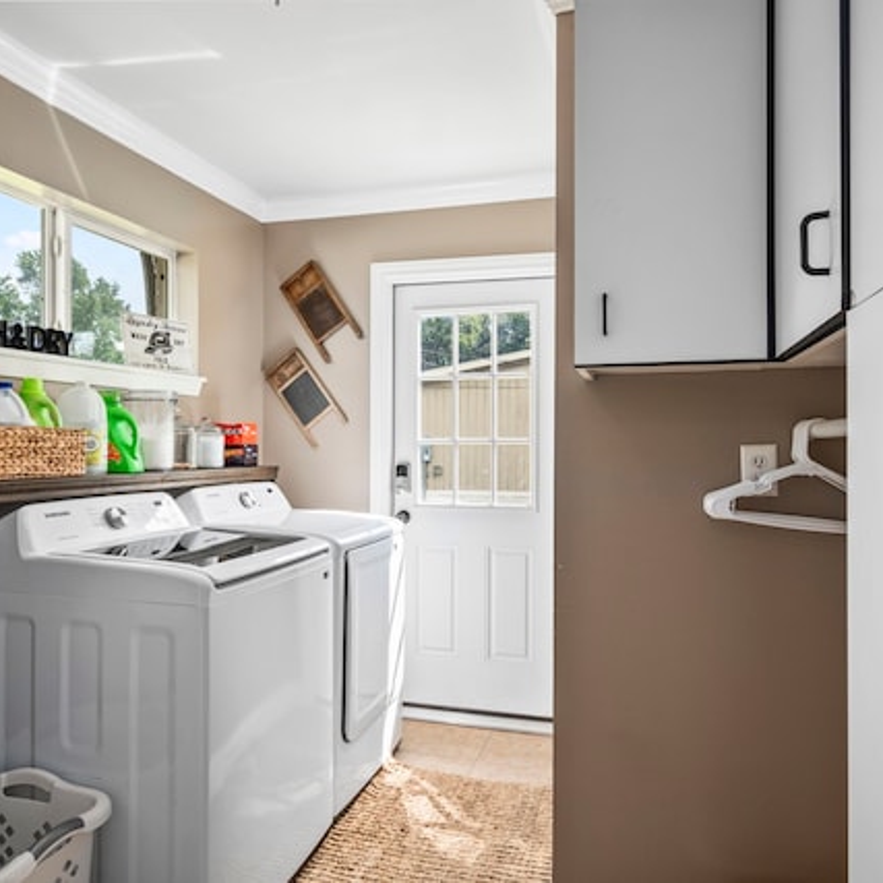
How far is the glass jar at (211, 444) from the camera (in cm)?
294.9
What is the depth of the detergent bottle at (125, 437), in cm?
248.4
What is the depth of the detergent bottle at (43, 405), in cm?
218.2
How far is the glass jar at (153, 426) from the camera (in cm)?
268.9
